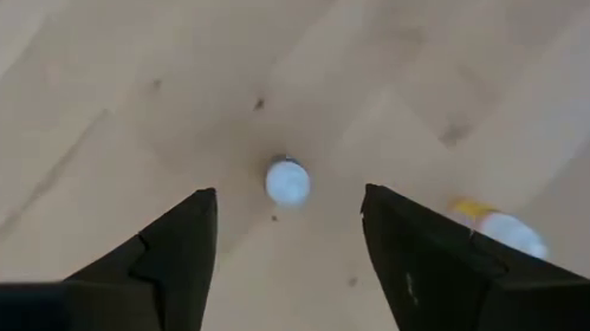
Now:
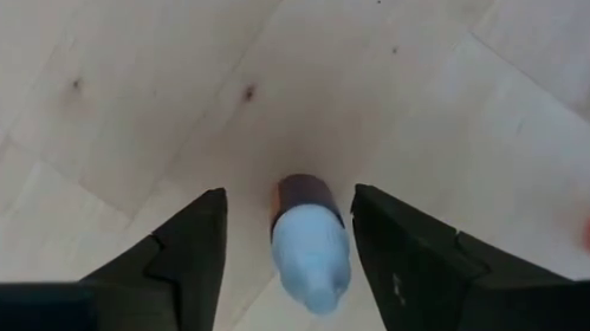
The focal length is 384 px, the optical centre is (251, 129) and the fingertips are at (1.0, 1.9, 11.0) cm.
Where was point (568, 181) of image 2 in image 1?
[438, 180]
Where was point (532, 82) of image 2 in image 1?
[418, 119]
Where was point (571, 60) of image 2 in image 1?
[438, 110]
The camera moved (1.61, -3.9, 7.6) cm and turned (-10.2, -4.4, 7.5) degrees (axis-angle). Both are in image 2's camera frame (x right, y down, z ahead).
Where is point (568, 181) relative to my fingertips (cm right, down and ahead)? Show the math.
Match in image 1: (438, 180)
Lens distortion: small
With the camera's turn undone = (438, 180) rotated by (10.2, 4.4, -7.5) degrees = (476, 84)
Parallax in y = 84 − 181 = -97 px
Pixels from centre = 84 − 129 = -45 px
Depth = (focal length × move down − pixels from centre × move ahead) / parallax = (384 × (-3.9) − (-45) × 7.6) / (-97) = (-1497.6 − (-342)) / (-97) = -1155.6 / (-97) = 11.9 cm
Right of the camera ≈ 10.0 cm
Down from the camera ≈ 1.7 cm
From the fingertips = (right, down, depth) − fingertips = (10.0, 1.7, 11.9) − (1.0, 1.9, 11.0) = (9.0, -0.2, 0.9) cm
Would the fingertips close on that exact spot? no
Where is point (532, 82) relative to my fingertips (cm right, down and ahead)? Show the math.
Match in image 1: (418, 119)
Lens distortion: small
With the camera's turn undone = (418, 119) rotated by (10.2, 4.4, -7.5) degrees = (452, 23)
Parallax in x = 452 − 532 = -80 px
Pixels from centre = 452 − 251 = 201 px
Depth = (focal length × move right − pixels from centre × move ahead) / parallax = (384 × 1.61 − 201 × 7.6) / (-80) = (618.24 − 1527.6) / (-80) = -909.36 / (-80) = 11.4 cm
Right of the camera ≈ 8.5 cm
Down from the camera ≈ -1.4 cm
From the fingertips = (right, down, depth) − fingertips = (8.5, -1.4, 11.4) − (1.0, 1.9, 11.0) = (7.5, -3.3, 0.4) cm
Would the fingertips close on that exact spot? no
